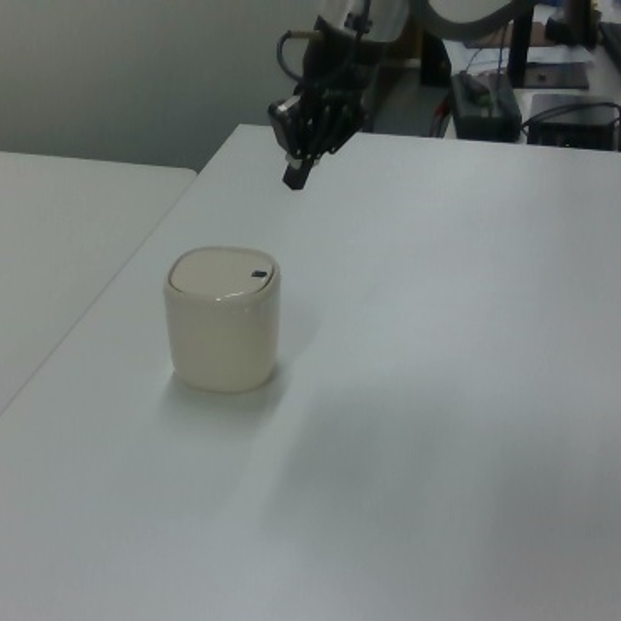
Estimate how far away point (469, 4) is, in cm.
82.3
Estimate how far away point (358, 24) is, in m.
0.942
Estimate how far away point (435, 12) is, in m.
0.840
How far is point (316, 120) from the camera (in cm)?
103.6
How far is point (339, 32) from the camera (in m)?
0.973
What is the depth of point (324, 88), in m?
1.015
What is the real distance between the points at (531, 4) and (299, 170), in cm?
31.4
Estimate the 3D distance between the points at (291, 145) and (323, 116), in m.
0.042
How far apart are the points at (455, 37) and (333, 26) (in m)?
0.141
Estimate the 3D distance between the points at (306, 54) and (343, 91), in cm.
5.3
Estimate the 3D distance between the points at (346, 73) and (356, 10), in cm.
6.1
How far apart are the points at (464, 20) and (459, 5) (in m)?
0.014
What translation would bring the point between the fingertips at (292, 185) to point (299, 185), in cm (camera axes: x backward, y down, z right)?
1.0, 0.2, 0.6
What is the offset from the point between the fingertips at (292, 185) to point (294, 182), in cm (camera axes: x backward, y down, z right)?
1.3, -0.1, 0.0
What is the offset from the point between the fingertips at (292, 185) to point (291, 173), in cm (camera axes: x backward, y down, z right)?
2.1, -0.8, -0.4
